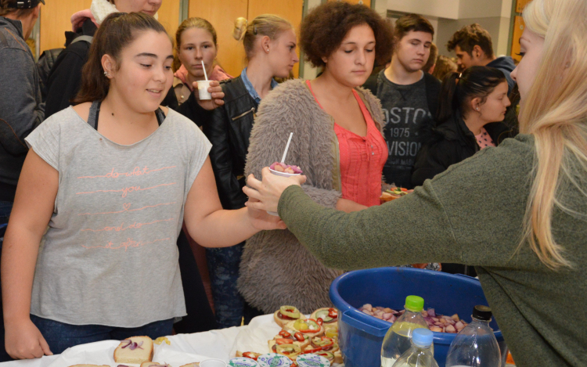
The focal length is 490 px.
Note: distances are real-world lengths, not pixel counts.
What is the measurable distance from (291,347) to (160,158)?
0.70 meters

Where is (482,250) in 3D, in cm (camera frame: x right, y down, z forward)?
(33, 12, 84)

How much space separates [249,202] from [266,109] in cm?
59

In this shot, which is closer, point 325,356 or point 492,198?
point 492,198

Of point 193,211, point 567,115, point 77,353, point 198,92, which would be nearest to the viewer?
point 567,115

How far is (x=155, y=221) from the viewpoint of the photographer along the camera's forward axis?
1.53 metres

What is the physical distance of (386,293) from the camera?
1.52m

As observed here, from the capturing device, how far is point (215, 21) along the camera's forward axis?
4.79m

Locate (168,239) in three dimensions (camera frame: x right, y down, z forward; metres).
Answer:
(-0.40, 0.18, 1.57)

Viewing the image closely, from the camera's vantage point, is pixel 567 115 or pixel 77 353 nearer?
pixel 567 115

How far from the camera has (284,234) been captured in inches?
76.2

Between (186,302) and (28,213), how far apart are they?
0.63 meters

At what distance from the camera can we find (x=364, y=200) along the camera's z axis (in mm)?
2102

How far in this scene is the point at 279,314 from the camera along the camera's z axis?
5.10 feet

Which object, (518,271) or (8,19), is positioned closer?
(518,271)

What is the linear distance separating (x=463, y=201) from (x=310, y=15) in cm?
165

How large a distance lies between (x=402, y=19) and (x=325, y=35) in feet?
3.63

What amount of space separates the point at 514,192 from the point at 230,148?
176cm

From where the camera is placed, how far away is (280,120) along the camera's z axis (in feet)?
6.22

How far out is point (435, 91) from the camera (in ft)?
9.39

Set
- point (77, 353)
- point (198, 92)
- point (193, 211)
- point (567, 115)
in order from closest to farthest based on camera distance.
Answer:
point (567, 115)
point (77, 353)
point (193, 211)
point (198, 92)

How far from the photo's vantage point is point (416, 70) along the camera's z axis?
9.25 feet

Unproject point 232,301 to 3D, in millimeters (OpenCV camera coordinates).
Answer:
(-288, 554, 2295)
